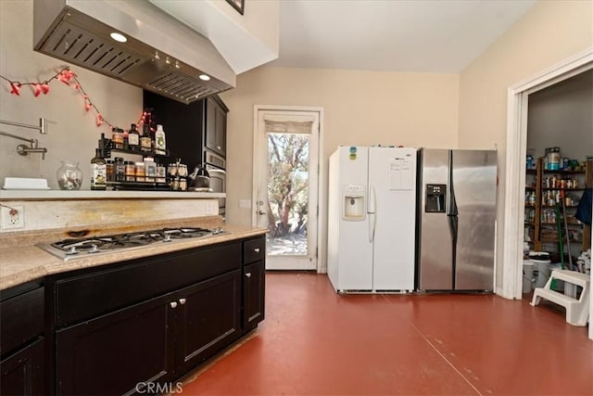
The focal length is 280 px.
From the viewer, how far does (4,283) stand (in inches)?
34.0

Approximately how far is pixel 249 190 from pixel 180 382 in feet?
8.84

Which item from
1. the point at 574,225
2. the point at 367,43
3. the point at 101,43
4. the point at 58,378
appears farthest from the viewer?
the point at 574,225

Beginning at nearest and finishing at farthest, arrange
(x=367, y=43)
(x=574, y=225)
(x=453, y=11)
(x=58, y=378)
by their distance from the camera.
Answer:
(x=58, y=378)
(x=453, y=11)
(x=367, y=43)
(x=574, y=225)

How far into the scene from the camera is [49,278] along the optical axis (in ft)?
3.45

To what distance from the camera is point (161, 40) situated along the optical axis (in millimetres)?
1499

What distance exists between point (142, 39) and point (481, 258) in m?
3.85

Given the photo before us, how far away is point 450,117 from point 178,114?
3810 millimetres

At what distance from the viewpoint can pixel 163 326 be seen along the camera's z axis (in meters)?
1.48

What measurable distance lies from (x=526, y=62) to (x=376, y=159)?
1.82 m

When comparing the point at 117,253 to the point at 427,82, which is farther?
the point at 427,82

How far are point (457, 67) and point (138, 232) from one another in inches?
179

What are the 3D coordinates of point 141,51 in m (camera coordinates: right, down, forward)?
(-0.84, -0.79, 1.50)

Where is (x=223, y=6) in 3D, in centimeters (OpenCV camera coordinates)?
(-45, -118, 170)

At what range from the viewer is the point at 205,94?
213cm

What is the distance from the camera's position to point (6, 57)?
5.89 ft

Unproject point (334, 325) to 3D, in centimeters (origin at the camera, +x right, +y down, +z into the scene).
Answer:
(34, 113, 245)

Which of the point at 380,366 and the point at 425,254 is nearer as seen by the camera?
the point at 380,366

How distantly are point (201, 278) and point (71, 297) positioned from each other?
68cm

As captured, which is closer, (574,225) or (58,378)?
(58,378)

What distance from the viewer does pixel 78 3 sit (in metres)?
1.18

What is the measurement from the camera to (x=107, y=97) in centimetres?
249

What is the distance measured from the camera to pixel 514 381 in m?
1.72
